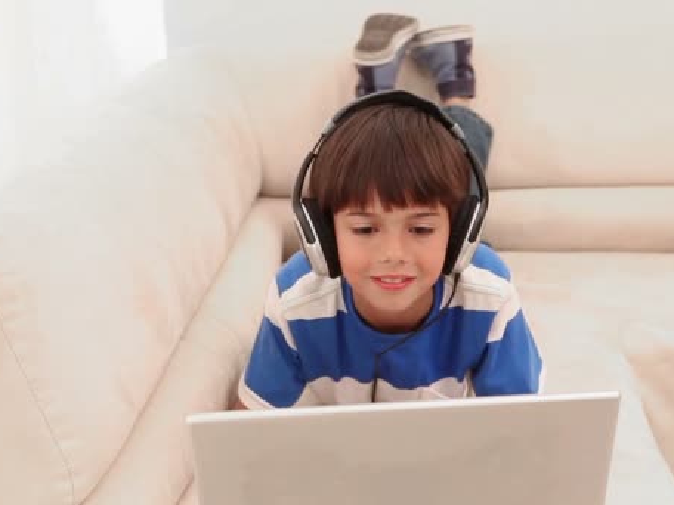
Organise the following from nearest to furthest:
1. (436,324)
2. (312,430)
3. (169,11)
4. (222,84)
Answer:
(312,430) → (436,324) → (222,84) → (169,11)

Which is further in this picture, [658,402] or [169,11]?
[169,11]

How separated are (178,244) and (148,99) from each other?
1.10 ft

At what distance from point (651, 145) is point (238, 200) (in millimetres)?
893

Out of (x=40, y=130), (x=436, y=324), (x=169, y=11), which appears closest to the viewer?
(x=436, y=324)

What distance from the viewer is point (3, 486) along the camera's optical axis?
828 mm

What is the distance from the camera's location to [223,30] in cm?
211

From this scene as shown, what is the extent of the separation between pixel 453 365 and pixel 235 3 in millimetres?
1296

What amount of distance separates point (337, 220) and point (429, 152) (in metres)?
0.14

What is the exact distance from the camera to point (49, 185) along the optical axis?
1.04 m

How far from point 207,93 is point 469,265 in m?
0.73

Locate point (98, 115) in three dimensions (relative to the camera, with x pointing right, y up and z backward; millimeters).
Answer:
(-387, 222, -1325)

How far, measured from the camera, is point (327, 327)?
3.64 feet

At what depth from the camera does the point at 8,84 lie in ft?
4.89

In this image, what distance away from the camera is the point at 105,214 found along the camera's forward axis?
1084 mm

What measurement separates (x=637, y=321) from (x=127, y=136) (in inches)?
38.0

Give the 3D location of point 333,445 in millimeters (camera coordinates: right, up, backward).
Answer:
(-3, -156, -656)

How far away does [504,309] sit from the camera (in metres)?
1.10

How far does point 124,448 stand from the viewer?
3.37 feet

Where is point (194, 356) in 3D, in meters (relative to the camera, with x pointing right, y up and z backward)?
(-0.21, -0.15, -1.19)

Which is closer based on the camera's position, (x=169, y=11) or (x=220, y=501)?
(x=220, y=501)

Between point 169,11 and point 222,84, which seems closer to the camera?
point 222,84

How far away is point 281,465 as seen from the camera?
0.66 m
